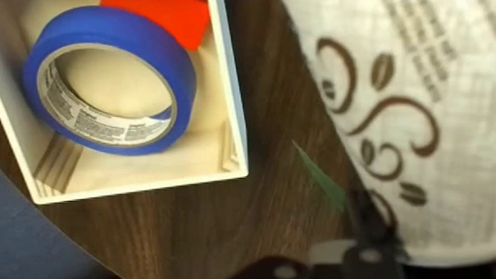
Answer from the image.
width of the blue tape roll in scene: 9 cm
